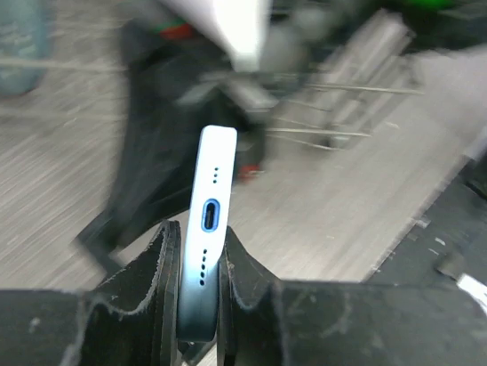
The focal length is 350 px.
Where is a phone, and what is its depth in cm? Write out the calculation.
Pixel: (197, 308)
Edges: (194, 341), (218, 126)
Size in the image = √((218 − 194)² + (341 − 126)²) = 216 px
Real size ≈ 6.7 cm
Depth = focal length × real size / size in the image = 350 × 6.7 / 216 = 10.9 cm
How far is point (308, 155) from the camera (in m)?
0.433
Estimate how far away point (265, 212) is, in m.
0.398
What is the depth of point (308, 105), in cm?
45.4
